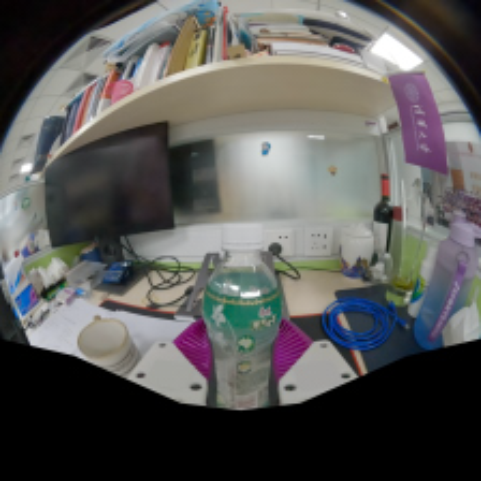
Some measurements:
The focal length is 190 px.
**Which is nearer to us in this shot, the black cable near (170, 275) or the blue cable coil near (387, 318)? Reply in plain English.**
Of the two, the black cable near (170, 275) and the blue cable coil near (387, 318), the one nearest the camera is the blue cable coil.

